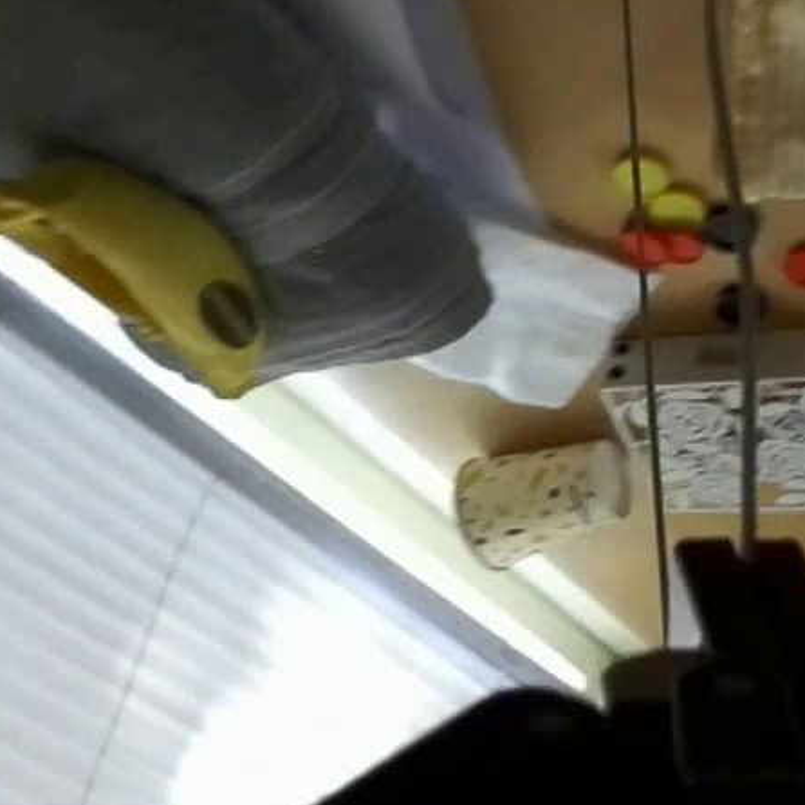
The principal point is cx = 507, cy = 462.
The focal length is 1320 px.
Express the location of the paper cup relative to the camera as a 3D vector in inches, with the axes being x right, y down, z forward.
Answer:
(0.9, 0.8, 36.0)
